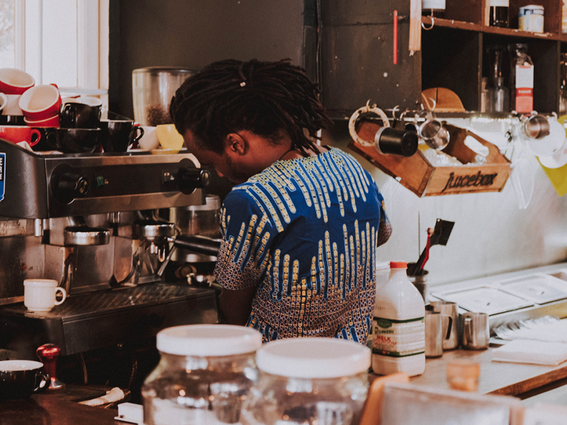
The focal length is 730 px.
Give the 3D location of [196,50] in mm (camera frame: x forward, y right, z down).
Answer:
(2797, -336, -627)

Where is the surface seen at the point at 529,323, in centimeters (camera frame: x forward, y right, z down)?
(300, 101, 46)

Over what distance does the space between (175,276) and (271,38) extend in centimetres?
91

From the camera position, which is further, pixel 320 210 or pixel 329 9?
pixel 329 9

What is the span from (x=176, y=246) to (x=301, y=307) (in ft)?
2.36

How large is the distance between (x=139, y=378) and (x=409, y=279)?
1.04 metres

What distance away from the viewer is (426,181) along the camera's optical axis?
8.46ft

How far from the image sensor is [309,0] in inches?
100

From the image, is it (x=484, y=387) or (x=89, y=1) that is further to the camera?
(x=89, y=1)

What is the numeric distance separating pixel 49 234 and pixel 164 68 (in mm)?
757

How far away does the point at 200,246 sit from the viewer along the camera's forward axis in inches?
87.5

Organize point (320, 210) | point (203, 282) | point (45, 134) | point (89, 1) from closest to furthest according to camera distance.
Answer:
1. point (320, 210)
2. point (45, 134)
3. point (203, 282)
4. point (89, 1)

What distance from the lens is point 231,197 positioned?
1.62 m

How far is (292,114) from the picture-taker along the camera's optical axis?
1.72 meters

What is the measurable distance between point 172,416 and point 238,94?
1006mm

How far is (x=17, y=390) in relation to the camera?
1482 mm

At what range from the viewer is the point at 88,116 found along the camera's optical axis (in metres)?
2.00

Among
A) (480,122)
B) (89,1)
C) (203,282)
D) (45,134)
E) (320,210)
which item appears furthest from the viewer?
(480,122)

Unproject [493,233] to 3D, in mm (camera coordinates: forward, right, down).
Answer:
(3679, 1059, 103)

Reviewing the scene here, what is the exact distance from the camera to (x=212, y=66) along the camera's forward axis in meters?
1.76

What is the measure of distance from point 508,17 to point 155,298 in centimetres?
190

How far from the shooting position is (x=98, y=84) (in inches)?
116
